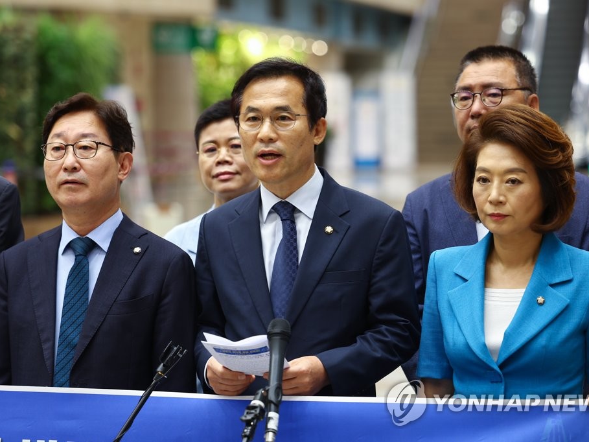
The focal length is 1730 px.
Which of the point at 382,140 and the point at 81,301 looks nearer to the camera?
the point at 81,301

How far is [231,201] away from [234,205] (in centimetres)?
17

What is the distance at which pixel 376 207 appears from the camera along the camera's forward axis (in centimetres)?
665

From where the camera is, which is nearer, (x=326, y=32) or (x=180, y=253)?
(x=180, y=253)

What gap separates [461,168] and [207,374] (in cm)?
136

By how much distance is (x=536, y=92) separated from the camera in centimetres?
871

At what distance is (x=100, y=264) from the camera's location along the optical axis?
6.80 metres

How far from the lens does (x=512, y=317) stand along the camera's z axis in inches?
243

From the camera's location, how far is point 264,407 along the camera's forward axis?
4719 mm

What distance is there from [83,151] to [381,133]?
61.5m

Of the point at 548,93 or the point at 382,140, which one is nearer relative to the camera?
the point at 548,93

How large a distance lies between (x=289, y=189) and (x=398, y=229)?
0.46 m

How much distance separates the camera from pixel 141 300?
21.6 ft

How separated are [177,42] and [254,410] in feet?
125

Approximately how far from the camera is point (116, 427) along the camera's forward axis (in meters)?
6.00

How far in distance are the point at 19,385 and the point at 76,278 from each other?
0.52 metres

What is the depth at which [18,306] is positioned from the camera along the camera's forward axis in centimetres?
664

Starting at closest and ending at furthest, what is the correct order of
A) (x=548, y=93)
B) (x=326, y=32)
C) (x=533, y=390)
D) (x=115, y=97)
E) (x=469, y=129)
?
1. (x=533, y=390)
2. (x=469, y=129)
3. (x=115, y=97)
4. (x=548, y=93)
5. (x=326, y=32)

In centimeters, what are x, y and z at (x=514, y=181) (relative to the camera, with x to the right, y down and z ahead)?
(79, -14, 617)

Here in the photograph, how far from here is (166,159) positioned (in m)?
42.3

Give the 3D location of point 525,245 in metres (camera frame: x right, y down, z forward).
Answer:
(0.85, 0.09, 6.35)

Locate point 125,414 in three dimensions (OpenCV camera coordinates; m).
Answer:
(-0.59, 0.67, 6.01)

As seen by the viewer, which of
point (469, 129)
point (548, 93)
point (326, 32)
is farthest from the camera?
point (326, 32)
